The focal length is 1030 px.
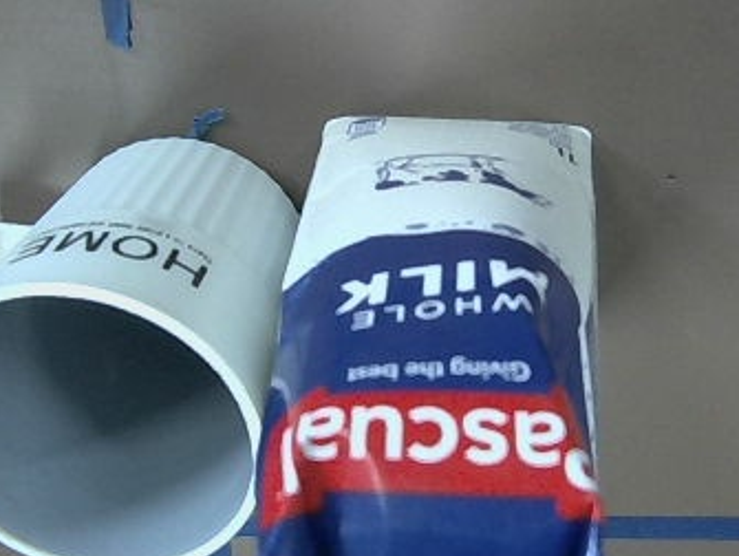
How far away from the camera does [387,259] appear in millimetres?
183

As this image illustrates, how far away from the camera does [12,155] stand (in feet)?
1.011

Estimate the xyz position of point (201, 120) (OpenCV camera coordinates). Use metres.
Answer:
(-0.048, -0.046, 0.297)

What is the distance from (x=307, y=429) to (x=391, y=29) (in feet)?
0.519

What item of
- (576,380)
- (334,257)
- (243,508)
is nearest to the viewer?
(576,380)

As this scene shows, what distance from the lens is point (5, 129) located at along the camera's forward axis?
30.4cm

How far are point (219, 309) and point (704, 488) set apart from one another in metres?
0.192

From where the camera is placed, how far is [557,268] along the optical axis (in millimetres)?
189

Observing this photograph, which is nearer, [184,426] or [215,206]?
[215,206]

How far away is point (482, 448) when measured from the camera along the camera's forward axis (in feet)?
0.460

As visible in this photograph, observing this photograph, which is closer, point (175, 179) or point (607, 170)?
point (175, 179)

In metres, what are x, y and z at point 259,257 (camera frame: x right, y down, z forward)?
(-0.028, -0.005, 0.263)

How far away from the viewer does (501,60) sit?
280 millimetres

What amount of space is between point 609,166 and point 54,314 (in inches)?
6.50

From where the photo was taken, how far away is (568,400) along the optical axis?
149mm

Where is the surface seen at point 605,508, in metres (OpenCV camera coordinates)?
(0.080, 0.078, 0.348)

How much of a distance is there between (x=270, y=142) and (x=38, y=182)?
7.3 centimetres

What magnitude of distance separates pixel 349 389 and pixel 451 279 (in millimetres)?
30

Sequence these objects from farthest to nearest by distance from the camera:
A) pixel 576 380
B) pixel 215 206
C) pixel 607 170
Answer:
pixel 607 170, pixel 215 206, pixel 576 380

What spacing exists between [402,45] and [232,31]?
0.155 feet

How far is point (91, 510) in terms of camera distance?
0.267 meters

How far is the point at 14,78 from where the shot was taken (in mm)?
296

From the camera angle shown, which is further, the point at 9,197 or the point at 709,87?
the point at 9,197
